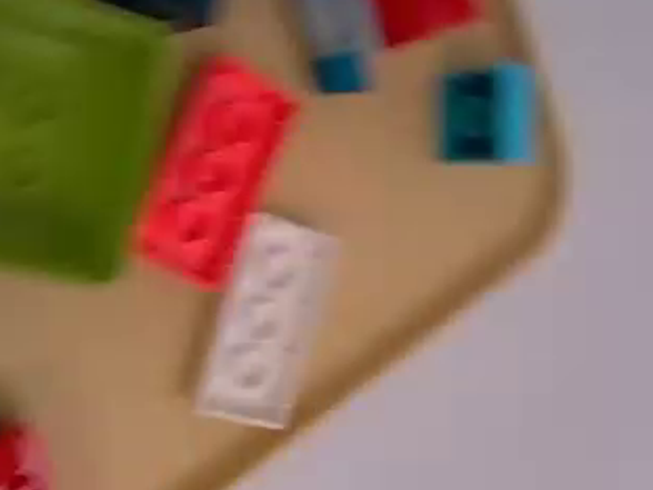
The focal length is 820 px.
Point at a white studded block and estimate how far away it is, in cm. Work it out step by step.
Pixel: (284, 261)
Opposite edges: (239, 422), (295, 223)
Apparent size = √((295 − 239)² + (422 − 223)²) = 207 px
Real size ≈ 6.7 cm
Depth = focal length × real size ÷ apparent size = 820 × 6.7 ÷ 207 = 26.5 cm
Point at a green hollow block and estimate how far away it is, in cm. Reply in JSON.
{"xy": [9, 108], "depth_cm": 20.3}
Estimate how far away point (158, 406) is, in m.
0.264
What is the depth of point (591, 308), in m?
0.350
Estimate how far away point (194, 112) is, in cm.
24.1
